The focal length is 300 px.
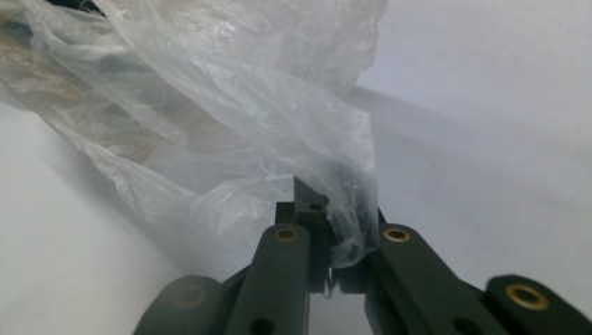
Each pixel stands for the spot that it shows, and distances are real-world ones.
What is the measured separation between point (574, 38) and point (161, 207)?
28.0cm

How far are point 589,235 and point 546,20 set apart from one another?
0.526 feet

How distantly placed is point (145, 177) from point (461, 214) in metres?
0.167

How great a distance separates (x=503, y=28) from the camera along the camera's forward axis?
8.55 inches

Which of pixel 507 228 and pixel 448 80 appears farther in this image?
pixel 448 80

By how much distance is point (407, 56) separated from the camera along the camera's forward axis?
223 millimetres

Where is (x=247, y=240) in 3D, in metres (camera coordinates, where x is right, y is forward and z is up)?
(-0.025, 0.162, -0.039)

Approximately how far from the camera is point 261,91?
0.382 feet

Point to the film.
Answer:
[349, 210]

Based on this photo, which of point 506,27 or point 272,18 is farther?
point 506,27

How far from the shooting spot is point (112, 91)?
0.547ft

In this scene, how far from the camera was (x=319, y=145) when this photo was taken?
0.099 meters

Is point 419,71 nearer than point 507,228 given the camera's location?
No

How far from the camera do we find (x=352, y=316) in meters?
0.139

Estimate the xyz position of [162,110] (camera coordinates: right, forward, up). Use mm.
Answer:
(-74, 168, 31)

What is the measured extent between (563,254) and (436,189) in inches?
2.33

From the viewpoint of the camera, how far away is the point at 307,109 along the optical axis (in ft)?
0.350

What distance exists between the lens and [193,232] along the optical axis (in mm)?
170
